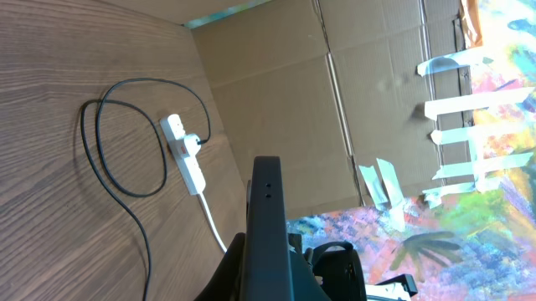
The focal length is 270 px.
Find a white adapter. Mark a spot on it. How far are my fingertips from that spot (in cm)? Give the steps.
Where the fingertips would meet: pixel (265, 247), depth ≈ 9.5 cm
White adapter: pixel (185, 147), depth ≈ 63.5 cm
Ahead = object depth - fingertip depth = 63.5 - 9.5 = 54.0 cm
Right of the fingertips ≈ -19.3 cm
Down from the fingertips ≈ -4.2 cm
Straight-line distance = √(ahead² + right² + down²) = √(54.0² + (-19.3)² + (-4.2)²) = 57.5 cm
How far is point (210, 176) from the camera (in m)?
0.833
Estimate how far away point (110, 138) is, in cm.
47.6
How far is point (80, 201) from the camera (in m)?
0.393
